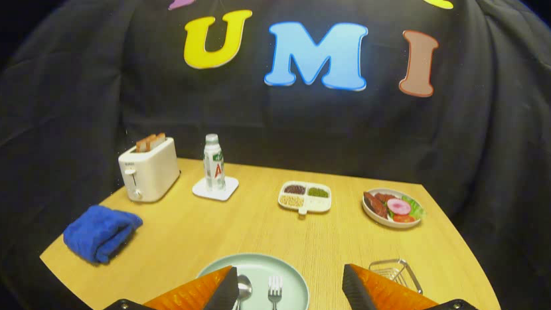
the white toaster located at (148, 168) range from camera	568 millimetres
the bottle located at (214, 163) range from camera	635 millimetres
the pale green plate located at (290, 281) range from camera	326 millimetres
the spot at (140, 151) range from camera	612 millimetres
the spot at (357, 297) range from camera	89 millimetres
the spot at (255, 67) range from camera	780 millimetres
